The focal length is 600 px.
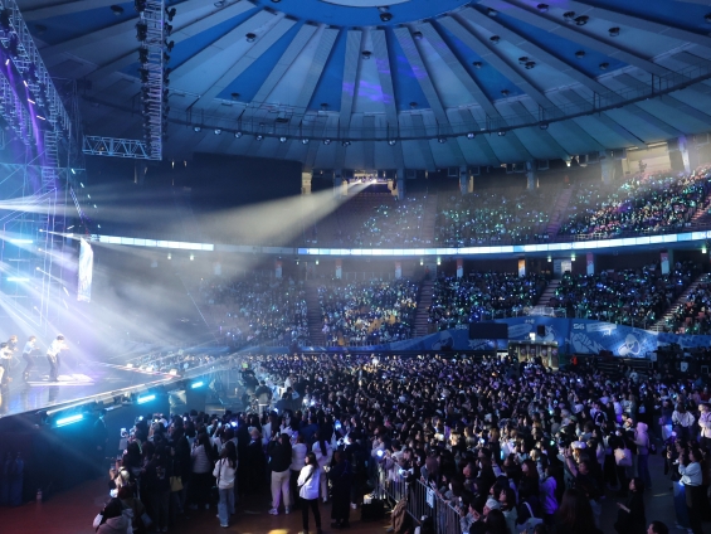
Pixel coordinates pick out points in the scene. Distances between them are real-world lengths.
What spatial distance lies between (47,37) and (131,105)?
7.02 metres

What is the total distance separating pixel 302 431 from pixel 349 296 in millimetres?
29737

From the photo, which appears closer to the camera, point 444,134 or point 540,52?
point 540,52

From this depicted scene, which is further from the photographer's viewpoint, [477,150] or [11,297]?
[477,150]

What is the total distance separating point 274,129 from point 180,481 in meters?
27.0

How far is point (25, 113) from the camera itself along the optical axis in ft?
58.7

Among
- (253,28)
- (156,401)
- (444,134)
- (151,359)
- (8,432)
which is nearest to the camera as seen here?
(8,432)

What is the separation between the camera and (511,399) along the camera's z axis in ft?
50.9

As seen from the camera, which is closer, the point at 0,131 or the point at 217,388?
the point at 0,131

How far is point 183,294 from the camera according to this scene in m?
39.6

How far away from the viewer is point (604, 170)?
128 feet

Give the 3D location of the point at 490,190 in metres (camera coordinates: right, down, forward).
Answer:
(10.04, -5.67, 44.31)

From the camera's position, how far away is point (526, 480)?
7.60 meters

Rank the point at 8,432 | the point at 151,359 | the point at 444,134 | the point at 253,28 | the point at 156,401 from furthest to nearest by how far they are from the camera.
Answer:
the point at 444,134 → the point at 151,359 → the point at 253,28 → the point at 156,401 → the point at 8,432

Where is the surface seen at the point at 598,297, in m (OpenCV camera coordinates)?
(13.82, 1.76, 33.75)

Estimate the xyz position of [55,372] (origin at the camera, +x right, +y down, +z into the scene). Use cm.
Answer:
(-874, 307, 1756)

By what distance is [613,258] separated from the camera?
39.7 m

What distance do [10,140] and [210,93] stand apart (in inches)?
450

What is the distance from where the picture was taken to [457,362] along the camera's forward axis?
27.6m

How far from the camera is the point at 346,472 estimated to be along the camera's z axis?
9785 millimetres

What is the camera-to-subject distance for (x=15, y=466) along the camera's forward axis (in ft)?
35.6

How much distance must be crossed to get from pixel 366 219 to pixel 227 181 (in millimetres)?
11262

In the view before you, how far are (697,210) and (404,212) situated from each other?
19.9 m
